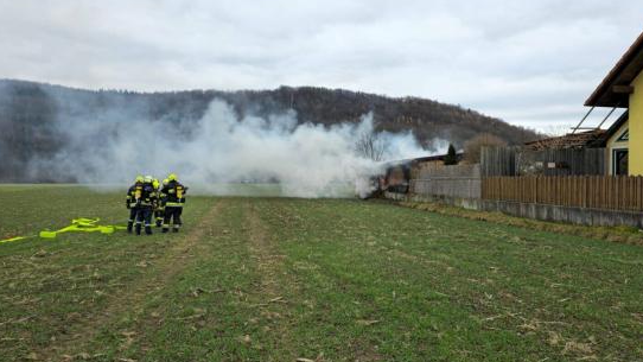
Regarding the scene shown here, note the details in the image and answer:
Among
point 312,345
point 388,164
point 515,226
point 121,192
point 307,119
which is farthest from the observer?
point 307,119

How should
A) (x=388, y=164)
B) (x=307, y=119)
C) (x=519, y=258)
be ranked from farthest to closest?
1. (x=307, y=119)
2. (x=388, y=164)
3. (x=519, y=258)

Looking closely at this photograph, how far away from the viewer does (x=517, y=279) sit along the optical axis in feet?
32.0

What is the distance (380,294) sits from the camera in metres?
8.39

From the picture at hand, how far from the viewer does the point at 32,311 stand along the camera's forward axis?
24.6ft

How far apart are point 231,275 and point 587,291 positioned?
676cm

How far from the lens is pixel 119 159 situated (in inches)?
2548

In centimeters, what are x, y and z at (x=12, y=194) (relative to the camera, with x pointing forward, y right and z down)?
(4980, -3147, 132)

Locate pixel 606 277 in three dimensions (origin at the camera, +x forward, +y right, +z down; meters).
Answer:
(10.13, 5.90, 1.99)

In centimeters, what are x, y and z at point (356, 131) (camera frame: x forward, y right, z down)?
(5451, 390, -557)

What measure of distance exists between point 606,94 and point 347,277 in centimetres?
1877

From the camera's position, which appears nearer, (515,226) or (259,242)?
(259,242)

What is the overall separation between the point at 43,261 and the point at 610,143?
85.0 ft

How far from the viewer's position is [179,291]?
28.8 ft

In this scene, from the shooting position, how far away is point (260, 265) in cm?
1131

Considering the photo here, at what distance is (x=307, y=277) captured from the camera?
989 centimetres

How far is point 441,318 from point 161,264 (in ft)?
23.5

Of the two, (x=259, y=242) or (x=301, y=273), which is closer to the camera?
(x=301, y=273)

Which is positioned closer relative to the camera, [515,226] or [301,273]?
[301,273]

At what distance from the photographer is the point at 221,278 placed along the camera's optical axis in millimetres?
9840

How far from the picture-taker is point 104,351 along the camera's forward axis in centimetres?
579

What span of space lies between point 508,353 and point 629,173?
1955 cm

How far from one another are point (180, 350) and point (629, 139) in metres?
22.2
